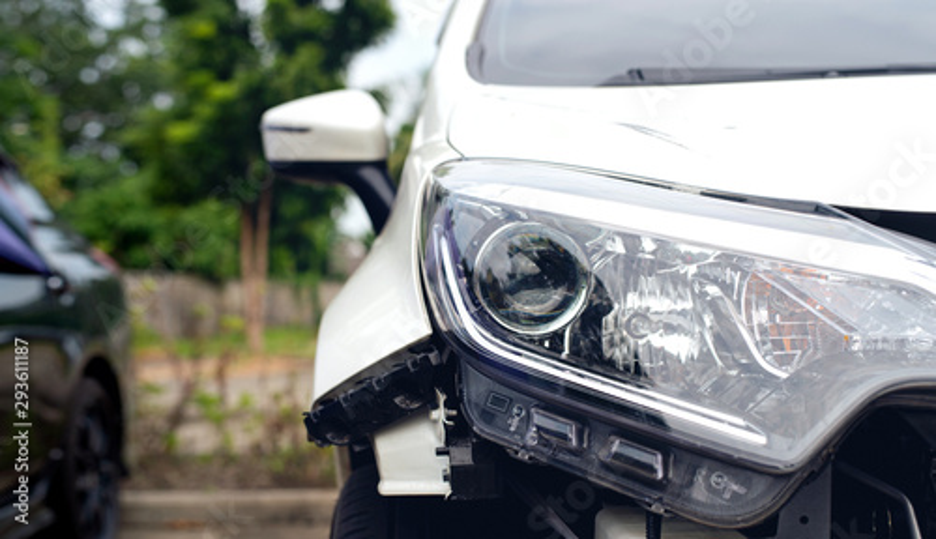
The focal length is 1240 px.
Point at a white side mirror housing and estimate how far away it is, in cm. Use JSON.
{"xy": [334, 146], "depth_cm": 192.6}
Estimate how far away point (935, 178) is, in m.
1.58
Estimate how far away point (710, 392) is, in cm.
152.0
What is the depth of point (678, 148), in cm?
165.2
